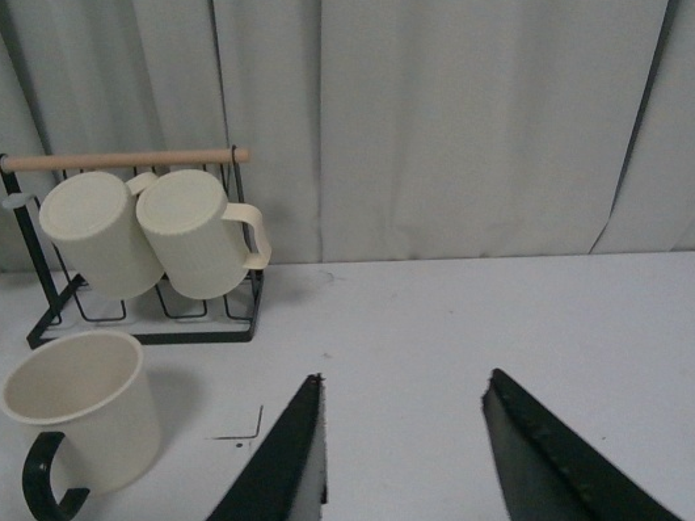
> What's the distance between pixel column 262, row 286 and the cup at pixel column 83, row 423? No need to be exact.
Approximately 299 millimetres.
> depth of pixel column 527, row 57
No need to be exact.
Approximately 506 millimetres.
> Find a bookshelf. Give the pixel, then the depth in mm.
I can't spot any bookshelf.
